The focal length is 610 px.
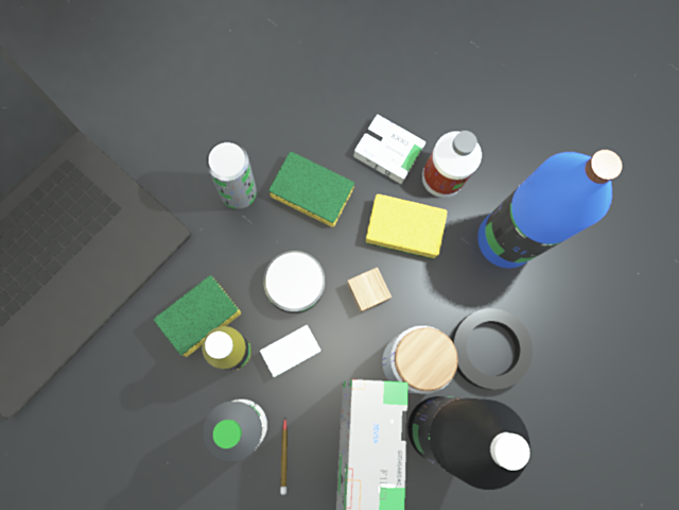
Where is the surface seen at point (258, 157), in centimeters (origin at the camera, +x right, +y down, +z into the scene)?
(-12.1, -14.5, 91.7)

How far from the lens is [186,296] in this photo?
828 millimetres

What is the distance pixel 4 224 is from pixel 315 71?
1.657ft

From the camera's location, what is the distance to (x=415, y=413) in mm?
818

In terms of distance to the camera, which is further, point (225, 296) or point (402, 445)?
point (225, 296)

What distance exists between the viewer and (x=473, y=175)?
3.044 ft

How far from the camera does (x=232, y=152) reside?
775 millimetres

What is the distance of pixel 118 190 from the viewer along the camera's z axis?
883mm

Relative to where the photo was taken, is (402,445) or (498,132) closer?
(402,445)

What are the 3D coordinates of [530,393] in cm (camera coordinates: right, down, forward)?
(27.0, 19.5, 86.3)

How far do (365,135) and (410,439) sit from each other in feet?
1.433

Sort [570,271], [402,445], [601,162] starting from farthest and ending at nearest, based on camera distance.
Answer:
1. [570,271]
2. [402,445]
3. [601,162]

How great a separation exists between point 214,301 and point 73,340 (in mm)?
201

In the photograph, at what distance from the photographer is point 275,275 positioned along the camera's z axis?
84.5 centimetres

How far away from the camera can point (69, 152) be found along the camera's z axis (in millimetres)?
891

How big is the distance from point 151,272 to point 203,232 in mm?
93

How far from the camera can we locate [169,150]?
91.2cm

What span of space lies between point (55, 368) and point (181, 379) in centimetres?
16.8

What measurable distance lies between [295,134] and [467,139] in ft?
0.889

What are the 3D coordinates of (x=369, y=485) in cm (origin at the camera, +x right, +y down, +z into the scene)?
(3.2, 24.3, 64.7)

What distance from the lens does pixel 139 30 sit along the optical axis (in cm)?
95.1

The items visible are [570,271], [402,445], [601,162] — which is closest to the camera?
[601,162]

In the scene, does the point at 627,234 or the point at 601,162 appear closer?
the point at 601,162
